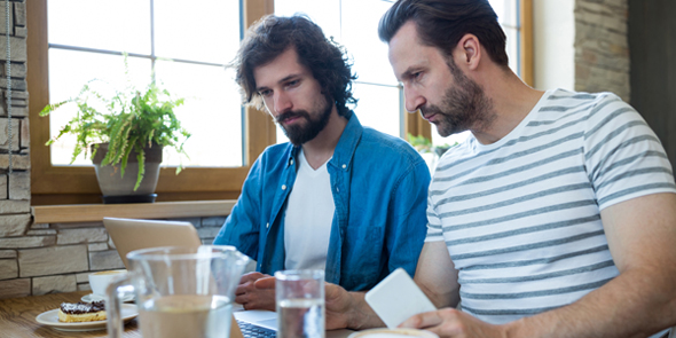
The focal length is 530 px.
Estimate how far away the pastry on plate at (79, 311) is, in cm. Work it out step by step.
Edges: (58, 313), (105, 310)
Real span: about 9.8 cm
Apparent span = sqrt((105 - 58)^2 + (313 - 310)^2) = 47 px
Distance = focal length * real span / apparent span = 530 * 9.8 / 47 = 110.5 cm
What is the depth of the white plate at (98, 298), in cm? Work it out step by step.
Edges: (80, 297), (133, 298)
Real span: about 12.9 cm
Apparent span = sqrt((133 - 80)^2 + (298 - 297)^2) = 53 px
Distance = focal length * real span / apparent span = 530 * 12.9 / 53 = 129.0 cm
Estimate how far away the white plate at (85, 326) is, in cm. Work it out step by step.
Edges: (36, 321), (137, 314)
Real span: about 20.5 cm
Apparent span = sqrt((137 - 36)^2 + (321 - 314)^2) = 101 px
Distance = focal length * real span / apparent span = 530 * 20.5 / 101 = 107.6 cm
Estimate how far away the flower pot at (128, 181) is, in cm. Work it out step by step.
Edges: (92, 160), (161, 159)
Real span: about 23.3 cm
Apparent span = sqrt((161 - 92)^2 + (160 - 159)^2) = 69 px
Distance = focal length * real span / apparent span = 530 * 23.3 / 69 = 179.0 cm
